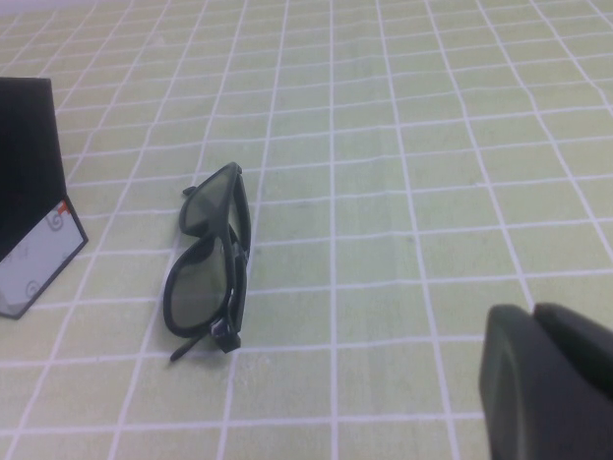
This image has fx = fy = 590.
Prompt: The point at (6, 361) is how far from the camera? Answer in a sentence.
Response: In camera coordinates, the point at (6, 361) has a depth of 0.312 m.

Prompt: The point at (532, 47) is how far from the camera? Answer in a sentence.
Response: In camera coordinates, the point at (532, 47) has a depth of 0.486 m.

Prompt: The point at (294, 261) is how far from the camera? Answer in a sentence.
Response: In camera coordinates, the point at (294, 261) has a depth of 0.337 m.

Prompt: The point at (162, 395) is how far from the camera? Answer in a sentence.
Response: In camera coordinates, the point at (162, 395) has a depth of 0.281 m.

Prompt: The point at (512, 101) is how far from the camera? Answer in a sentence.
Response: In camera coordinates, the point at (512, 101) has a depth of 0.431 m.

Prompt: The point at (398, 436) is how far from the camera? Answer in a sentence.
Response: In camera coordinates, the point at (398, 436) has a depth of 0.249 m.

